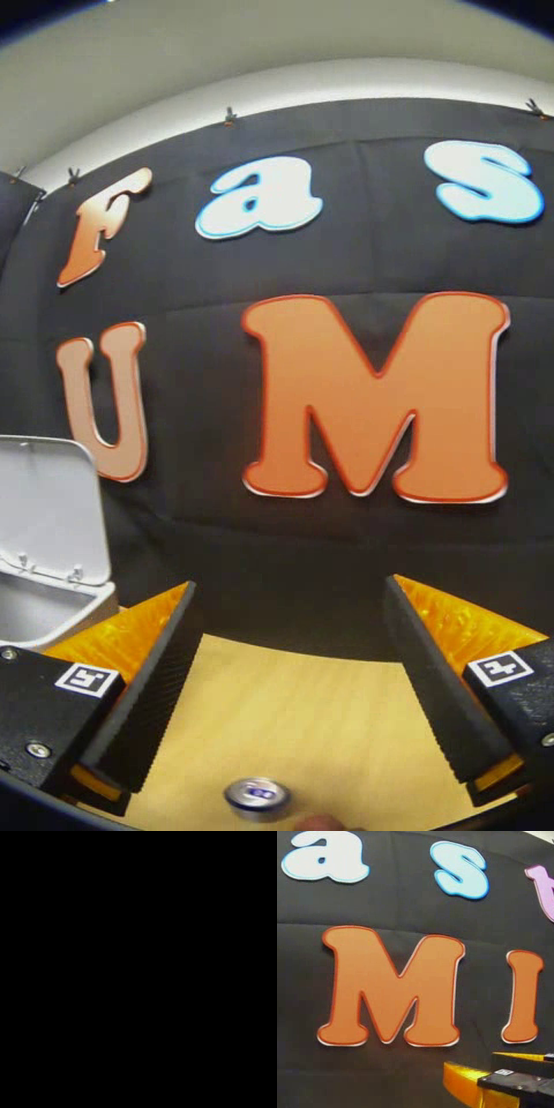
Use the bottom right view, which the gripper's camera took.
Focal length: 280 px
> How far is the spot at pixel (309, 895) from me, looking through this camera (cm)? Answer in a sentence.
Seen from the camera, the spot at pixel (309, 895) lies at a depth of 66.3 cm.
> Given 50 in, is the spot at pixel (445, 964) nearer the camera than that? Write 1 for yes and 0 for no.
1
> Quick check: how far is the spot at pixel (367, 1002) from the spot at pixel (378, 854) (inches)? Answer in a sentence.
The actual distance between the spot at pixel (367, 1002) and the spot at pixel (378, 854) is close to 19.4 in.
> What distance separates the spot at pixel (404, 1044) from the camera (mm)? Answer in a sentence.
Looking through the camera, the spot at pixel (404, 1044) is about 684 mm away.
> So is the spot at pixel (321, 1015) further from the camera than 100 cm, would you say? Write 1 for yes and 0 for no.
0
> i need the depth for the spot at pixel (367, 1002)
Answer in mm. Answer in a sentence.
The estimated depth of the spot at pixel (367, 1002) from the camera is 653 mm.
